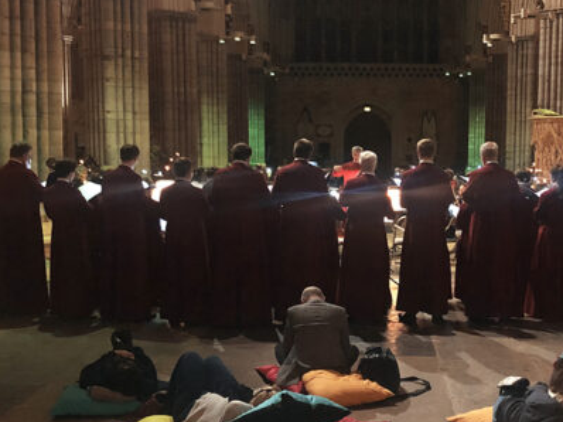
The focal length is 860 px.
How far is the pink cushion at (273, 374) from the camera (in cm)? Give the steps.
Opposite edges: (255, 372), (301, 377)
Real span ≈ 36.0 cm
Span in the image = √((301 - 255)² + (377 - 372)²) = 46 px
Depth = focal length · real span / span in the image = 860 · 36.0 / 46 = 673.0 cm
